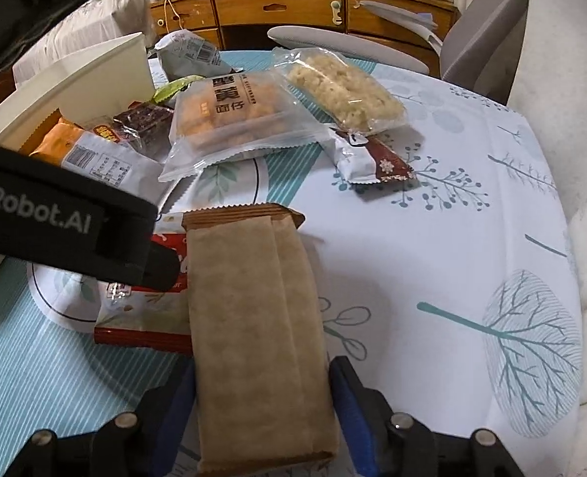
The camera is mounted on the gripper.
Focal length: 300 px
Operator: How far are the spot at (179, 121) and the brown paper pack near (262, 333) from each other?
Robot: 15.9 centimeters
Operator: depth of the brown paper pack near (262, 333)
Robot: 11.8 centimeters
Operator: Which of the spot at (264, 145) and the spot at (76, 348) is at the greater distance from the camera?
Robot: The spot at (264, 145)
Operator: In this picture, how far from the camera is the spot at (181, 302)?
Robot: 13.4 centimeters
